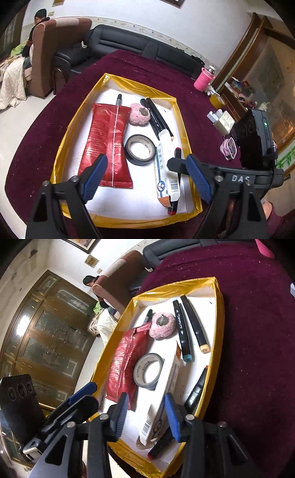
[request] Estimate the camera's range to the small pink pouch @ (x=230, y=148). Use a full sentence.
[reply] The z-distance from the camera to the small pink pouch @ (x=230, y=148) is 32.2 cm.
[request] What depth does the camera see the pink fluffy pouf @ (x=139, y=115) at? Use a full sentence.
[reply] The pink fluffy pouf @ (x=139, y=115) lies at roughly 24.7 cm from the camera.
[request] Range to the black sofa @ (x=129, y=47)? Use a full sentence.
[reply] The black sofa @ (x=129, y=47) is at a depth of 128.1 cm.
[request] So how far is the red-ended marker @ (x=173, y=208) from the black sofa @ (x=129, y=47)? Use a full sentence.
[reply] The 3D distance between the red-ended marker @ (x=173, y=208) and the black sofa @ (x=129, y=47) comes to 160.9 cm.
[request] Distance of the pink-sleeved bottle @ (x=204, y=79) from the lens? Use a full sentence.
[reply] The picture puts the pink-sleeved bottle @ (x=204, y=79) at a depth of 61.1 cm.
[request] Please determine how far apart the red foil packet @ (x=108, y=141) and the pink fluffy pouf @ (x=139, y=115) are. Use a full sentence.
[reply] A straight line from the red foil packet @ (x=108, y=141) to the pink fluffy pouf @ (x=139, y=115) would be 9.6 cm long.
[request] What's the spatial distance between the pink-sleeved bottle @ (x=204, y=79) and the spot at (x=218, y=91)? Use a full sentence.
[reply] The real-world distance between the pink-sleeved bottle @ (x=204, y=79) and the spot at (x=218, y=91) is approximately 117.1 cm.
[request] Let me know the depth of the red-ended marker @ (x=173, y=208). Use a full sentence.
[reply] Looking through the camera, the red-ended marker @ (x=173, y=208) is about 14.2 cm away.
